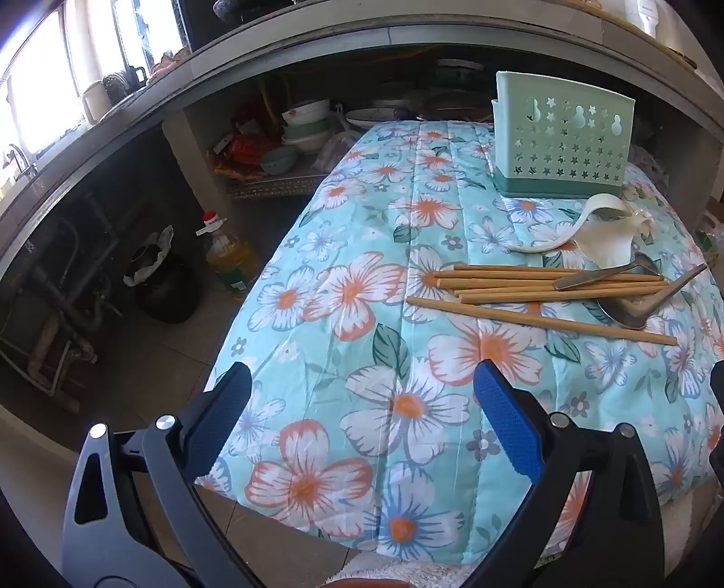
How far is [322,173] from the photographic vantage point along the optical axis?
64.6 cm

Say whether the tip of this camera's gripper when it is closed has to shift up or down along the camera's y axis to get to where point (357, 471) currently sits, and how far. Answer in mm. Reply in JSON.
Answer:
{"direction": "down", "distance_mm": 61}

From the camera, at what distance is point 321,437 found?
0.14 metres

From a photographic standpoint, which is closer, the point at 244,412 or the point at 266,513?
the point at 266,513

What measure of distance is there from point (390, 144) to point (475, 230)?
23.3 cm

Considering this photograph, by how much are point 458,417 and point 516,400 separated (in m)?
0.06

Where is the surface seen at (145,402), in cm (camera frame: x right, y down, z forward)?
(-76.8, 40.4, 69.0)

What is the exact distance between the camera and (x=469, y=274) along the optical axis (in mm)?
192

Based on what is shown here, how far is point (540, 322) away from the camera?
0.15m

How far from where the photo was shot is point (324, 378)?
15.8cm

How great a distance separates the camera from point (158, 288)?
0.75 metres

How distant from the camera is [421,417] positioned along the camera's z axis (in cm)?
13.5

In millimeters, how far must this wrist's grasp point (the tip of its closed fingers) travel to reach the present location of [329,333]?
54

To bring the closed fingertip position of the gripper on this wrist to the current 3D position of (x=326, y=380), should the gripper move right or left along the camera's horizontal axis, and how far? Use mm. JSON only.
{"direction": "left", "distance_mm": 21}

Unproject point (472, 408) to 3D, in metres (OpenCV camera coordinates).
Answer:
(0.058, 0.065, 0.131)

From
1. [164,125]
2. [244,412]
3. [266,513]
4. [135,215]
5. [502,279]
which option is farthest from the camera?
[135,215]

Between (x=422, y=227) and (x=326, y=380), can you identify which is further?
(x=422, y=227)

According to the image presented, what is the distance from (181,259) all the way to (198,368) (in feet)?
1.31

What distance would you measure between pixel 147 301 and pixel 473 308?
1009 millimetres

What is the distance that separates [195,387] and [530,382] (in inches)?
35.01

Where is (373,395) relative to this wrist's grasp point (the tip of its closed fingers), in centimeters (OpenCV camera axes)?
(0.6, 2.6, 1.7)

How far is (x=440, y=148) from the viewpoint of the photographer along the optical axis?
1.178ft

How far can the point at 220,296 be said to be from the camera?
3.096 feet

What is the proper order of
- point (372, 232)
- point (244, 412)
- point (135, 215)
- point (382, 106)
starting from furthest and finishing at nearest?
point (135, 215)
point (382, 106)
point (372, 232)
point (244, 412)

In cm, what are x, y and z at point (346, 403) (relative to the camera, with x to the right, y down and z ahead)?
(-0.9, 6.5, 14.6)

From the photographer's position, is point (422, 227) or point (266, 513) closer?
point (266, 513)

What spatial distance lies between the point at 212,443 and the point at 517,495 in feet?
0.46
